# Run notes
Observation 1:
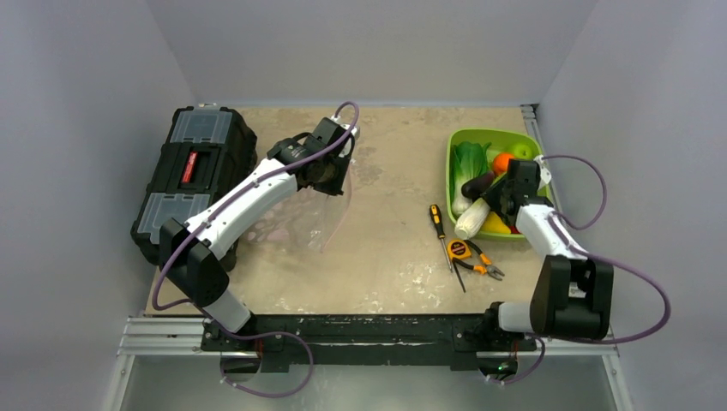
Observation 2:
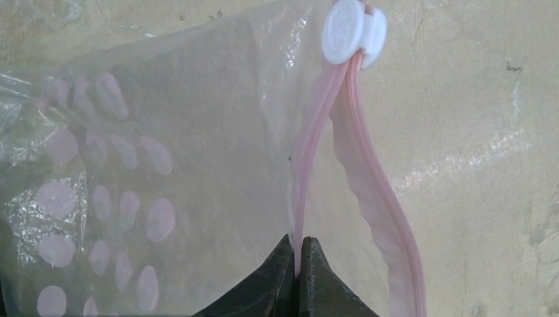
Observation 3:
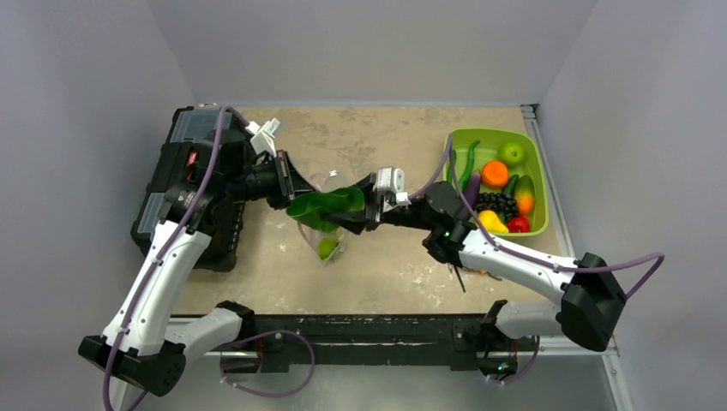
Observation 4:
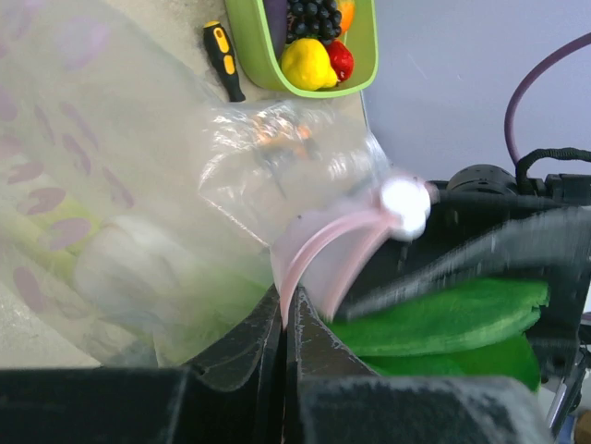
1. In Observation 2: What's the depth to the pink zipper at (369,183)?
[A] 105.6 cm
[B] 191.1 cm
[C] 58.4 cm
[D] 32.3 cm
D
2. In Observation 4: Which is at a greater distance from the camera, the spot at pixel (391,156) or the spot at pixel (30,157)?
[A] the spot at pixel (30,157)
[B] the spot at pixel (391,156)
B
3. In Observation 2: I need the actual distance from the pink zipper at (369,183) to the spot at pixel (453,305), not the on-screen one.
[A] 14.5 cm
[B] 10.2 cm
A
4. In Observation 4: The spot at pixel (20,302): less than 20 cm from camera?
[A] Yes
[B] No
B
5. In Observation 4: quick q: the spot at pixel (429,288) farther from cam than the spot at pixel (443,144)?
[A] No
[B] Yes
A
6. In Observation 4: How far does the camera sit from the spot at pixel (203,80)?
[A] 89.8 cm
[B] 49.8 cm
B
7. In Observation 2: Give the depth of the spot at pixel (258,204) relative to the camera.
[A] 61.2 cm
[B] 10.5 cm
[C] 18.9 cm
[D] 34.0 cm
D
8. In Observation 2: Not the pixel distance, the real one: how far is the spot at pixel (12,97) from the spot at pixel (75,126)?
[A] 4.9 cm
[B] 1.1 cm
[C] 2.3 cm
A
